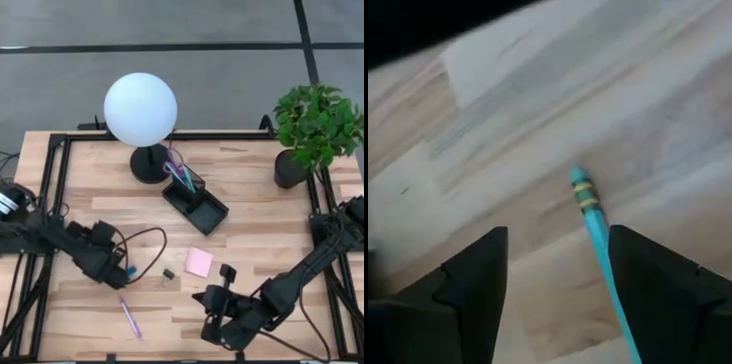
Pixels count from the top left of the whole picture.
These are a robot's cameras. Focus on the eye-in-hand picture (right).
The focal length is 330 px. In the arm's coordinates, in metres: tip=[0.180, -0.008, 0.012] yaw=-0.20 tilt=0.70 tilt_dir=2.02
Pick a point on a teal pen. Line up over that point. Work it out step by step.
Teal pen: at (595, 218)
Where the gripper would land: (589, 243)
Error right in the picture ≈ 0.004 m
Error up in the picture ≈ 0.010 m
Picture right, in the arm's axes = (cos(yaw), sin(yaw)) = (cos(-0.20), sin(-0.20)) = (0.980, -0.199)
Picture up, in the arm's axes = (-sin(yaw), cos(yaw)) = (0.199, 0.980)
Move = error right × picture right + error up × picture up = 0.004 × (0.980, -0.199) + 0.010 × (0.199, 0.980) = (0.006, 0.009) m
New position = tip + move = (0.180, -0.008) + (0.006, 0.009) = (0.186, 0.001) m
Distance to move = √(0.006² + 0.009²) = 0.011 m
Lined up before moving (within 0.02 m)? 0.011 < 0.02, so yes
